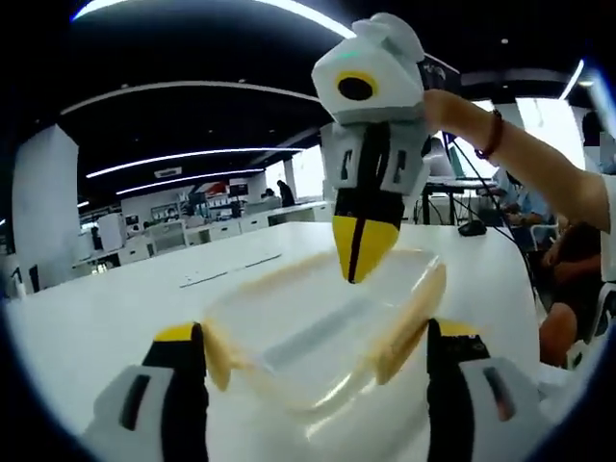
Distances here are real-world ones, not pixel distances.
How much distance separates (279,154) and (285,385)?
529.5 cm

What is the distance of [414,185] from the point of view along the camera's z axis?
123 millimetres

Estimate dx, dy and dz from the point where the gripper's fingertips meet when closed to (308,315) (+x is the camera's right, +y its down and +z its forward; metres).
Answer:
(-0.003, 0.055, 0.113)

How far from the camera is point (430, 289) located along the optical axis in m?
0.12

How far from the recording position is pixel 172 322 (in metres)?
0.22

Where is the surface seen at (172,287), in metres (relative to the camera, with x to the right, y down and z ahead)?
(-0.316, 0.129, 0.367)

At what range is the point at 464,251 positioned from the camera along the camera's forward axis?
330 millimetres

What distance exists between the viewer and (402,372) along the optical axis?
121 millimetres

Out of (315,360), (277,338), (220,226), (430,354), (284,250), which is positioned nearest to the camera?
(430,354)

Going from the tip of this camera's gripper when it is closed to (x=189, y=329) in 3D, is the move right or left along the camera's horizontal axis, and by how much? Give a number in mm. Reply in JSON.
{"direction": "left", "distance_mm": 64}

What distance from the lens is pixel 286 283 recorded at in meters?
0.20

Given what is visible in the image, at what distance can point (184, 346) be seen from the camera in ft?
0.22

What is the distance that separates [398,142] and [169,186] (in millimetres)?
6093

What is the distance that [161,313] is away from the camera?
0.25 m

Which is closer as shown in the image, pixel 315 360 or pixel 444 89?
pixel 315 360

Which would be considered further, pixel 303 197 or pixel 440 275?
pixel 303 197

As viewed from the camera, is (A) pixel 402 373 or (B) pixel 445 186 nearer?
(A) pixel 402 373

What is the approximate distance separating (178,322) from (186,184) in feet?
18.99

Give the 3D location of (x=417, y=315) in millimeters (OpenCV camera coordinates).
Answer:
(60, 49, 99)

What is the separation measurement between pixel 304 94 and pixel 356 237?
11.162 ft

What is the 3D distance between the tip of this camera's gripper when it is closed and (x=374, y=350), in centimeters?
5.6

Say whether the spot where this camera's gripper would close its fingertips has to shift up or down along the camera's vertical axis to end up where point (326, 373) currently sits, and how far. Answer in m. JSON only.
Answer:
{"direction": "down", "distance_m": 0.069}

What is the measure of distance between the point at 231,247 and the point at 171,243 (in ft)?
5.13

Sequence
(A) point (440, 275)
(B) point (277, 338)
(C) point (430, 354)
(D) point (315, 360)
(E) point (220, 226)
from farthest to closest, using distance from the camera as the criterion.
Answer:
(E) point (220, 226) > (B) point (277, 338) > (D) point (315, 360) > (A) point (440, 275) > (C) point (430, 354)

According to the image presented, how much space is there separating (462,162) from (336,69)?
1452mm

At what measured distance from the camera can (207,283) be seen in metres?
0.38

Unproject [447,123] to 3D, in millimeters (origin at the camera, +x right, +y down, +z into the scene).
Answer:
(135, -107, 150)
